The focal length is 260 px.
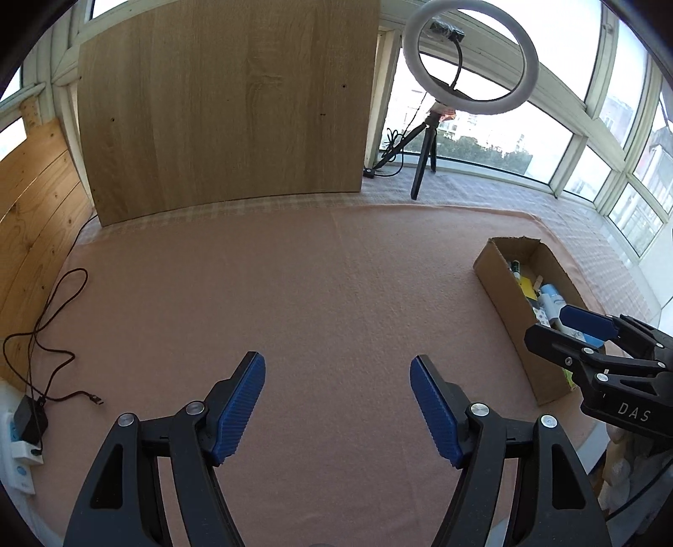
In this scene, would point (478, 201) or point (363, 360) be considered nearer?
point (363, 360)

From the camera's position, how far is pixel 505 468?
19.7 cm

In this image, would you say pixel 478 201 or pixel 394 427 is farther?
pixel 478 201

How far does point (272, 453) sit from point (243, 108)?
1.545 ft

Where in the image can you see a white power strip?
[13, 446]

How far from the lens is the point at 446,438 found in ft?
0.224

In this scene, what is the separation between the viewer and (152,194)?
14.43 inches

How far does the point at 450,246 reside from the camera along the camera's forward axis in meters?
0.416

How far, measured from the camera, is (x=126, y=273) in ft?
0.991

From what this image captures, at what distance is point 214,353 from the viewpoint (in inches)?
10.11

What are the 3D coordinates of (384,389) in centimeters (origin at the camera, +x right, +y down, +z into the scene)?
(4.9, 10.9, 25.6)

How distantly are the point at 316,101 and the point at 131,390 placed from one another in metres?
0.492

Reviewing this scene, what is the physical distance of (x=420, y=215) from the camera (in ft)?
1.508

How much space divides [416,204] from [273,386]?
1.399ft

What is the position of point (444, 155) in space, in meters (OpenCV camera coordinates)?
(0.312, -0.385, 0.642)

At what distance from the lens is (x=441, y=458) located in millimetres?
210

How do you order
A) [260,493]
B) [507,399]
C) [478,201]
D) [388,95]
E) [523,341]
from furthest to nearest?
[478,201], [388,95], [523,341], [507,399], [260,493]

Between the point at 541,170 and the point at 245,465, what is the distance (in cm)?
122.8
